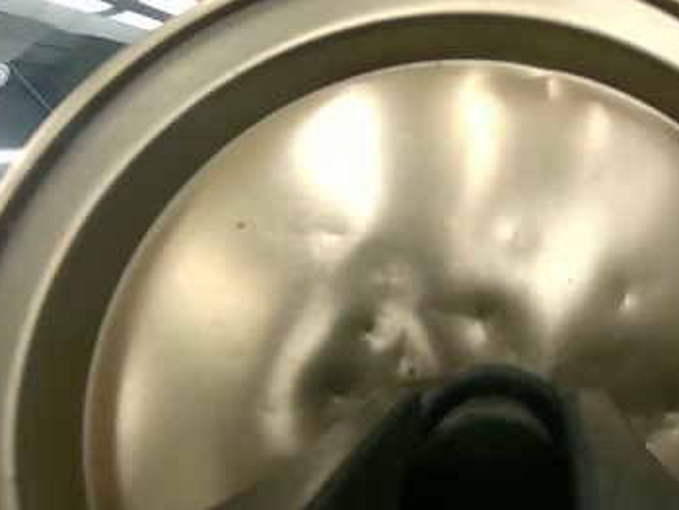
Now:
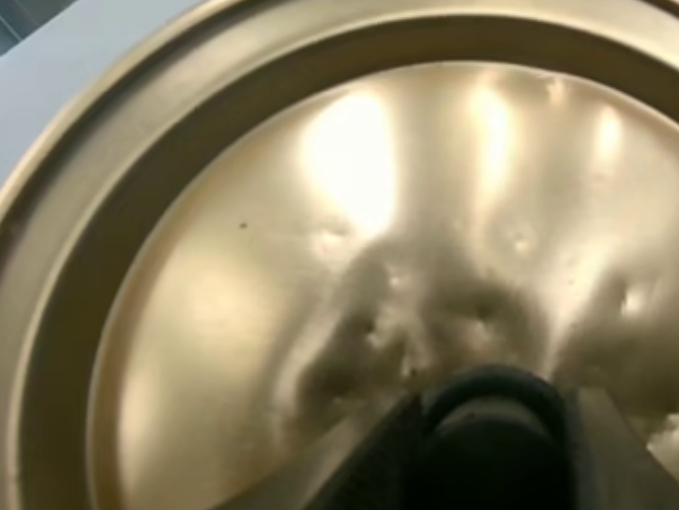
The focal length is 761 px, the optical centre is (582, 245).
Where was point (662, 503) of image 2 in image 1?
on the gripper
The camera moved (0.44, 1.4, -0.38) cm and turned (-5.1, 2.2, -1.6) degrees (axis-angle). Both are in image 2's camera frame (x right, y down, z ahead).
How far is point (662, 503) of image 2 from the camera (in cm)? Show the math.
Match in image 1: it moves with the camera, so can't triangulate
Depth ≈ 8.2 cm
